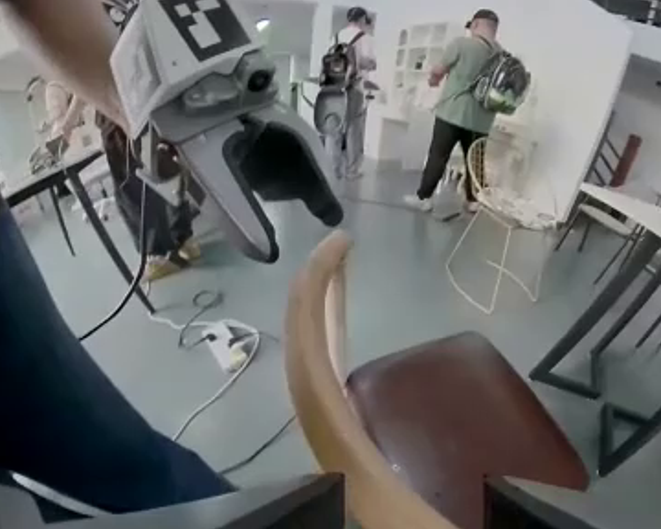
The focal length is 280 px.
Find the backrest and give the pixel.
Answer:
(325, 362)

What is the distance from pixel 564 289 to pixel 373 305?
126.6 centimetres

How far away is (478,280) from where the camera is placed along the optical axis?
4.681ft

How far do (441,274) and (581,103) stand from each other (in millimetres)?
2230

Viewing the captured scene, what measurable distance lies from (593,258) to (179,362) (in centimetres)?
296.1

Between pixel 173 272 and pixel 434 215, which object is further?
pixel 434 215

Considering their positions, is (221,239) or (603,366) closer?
(603,366)

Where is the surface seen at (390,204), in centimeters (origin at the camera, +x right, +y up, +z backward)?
(48.7, 51.8, -237.6)

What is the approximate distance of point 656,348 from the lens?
0.876m

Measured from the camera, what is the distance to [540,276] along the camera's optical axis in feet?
4.817

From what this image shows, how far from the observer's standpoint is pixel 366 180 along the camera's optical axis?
9.690ft

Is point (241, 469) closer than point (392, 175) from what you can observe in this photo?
Yes

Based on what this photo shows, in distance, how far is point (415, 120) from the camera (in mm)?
3394

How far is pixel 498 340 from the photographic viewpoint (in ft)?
3.376

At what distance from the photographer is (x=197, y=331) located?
1.132 meters

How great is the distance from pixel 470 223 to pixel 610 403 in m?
1.719

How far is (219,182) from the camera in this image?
0.182 meters

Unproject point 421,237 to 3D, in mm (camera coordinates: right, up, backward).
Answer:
(603, 197, -1849)
